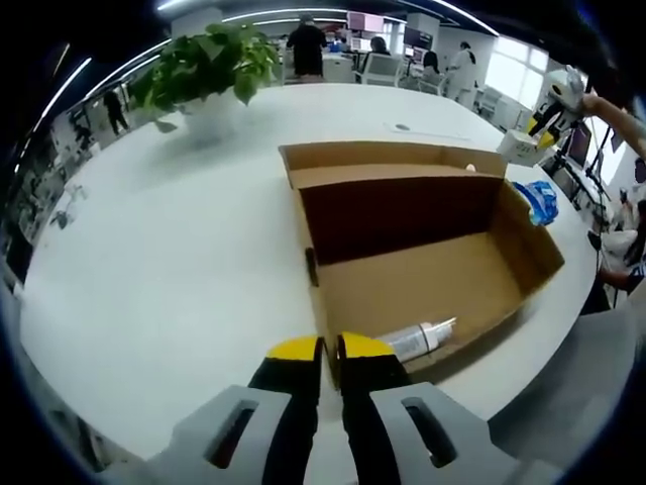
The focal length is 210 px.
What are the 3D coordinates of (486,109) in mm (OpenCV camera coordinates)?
(3204, -2713, 2885)

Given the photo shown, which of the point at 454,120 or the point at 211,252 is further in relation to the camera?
the point at 454,120

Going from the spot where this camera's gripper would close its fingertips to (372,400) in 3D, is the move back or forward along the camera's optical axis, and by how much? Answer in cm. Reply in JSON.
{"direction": "back", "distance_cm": 7.1}

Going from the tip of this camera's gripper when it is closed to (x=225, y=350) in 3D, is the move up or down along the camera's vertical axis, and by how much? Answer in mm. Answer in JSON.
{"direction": "down", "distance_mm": 56}

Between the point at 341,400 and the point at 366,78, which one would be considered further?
the point at 366,78

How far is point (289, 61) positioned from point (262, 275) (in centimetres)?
294.3

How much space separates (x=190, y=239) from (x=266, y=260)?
0.402 feet

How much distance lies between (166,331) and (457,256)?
36.9 centimetres

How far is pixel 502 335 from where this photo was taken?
0.582 feet

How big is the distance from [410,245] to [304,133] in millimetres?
341

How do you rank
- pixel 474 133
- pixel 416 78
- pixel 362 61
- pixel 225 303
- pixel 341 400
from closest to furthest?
pixel 341 400 → pixel 225 303 → pixel 474 133 → pixel 362 61 → pixel 416 78

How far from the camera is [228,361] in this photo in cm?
16.4

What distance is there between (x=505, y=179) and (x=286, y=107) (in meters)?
0.605

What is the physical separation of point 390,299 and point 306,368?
0.154m

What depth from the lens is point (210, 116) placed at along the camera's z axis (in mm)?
360

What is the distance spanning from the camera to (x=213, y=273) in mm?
220

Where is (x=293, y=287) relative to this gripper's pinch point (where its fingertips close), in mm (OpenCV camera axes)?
(-37, -2, 92)

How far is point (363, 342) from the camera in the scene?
0.321 feet

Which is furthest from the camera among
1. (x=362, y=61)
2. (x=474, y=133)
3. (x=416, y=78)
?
(x=416, y=78)

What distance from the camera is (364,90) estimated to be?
748mm

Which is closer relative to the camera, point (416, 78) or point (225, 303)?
point (225, 303)

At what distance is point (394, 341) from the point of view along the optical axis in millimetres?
157

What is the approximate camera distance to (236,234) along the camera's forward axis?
254 mm

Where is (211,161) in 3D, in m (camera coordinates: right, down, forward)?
(-0.244, -0.163, 0.365)

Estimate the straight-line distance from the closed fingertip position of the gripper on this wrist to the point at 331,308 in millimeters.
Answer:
79

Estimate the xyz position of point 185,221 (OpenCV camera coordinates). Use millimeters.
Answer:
(-219, -29, 266)

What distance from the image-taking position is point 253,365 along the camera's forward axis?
0.165 meters
